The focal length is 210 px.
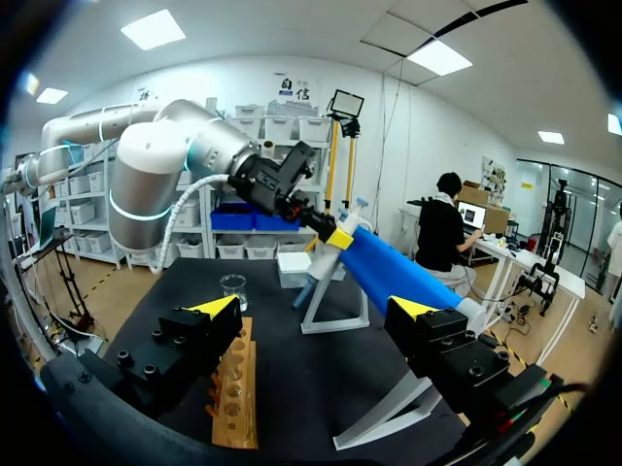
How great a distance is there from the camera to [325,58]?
1958 millimetres

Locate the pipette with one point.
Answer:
(309, 283)

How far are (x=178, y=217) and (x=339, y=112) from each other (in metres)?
1.796

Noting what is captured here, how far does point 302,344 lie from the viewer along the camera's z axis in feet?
1.286

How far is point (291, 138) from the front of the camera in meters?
1.853

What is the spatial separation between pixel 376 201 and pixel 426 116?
1604 millimetres

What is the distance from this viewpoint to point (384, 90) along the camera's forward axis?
2231 mm

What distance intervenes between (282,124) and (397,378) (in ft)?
6.342

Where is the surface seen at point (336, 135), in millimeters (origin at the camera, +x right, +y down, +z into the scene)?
(193, -815, 1699)

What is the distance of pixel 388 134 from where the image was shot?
241.6 cm

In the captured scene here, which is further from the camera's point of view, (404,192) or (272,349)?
(404,192)

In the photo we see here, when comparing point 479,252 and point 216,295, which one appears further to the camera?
point 479,252

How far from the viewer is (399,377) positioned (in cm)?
29.3

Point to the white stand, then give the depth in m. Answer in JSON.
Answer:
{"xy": [336, 325], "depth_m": 0.442}

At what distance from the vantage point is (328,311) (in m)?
0.513

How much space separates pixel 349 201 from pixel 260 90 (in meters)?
1.689

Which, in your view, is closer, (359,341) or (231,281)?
(359,341)

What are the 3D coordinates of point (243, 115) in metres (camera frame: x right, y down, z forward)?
(-0.683, -1.067, 1.666)

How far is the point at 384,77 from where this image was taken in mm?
2173
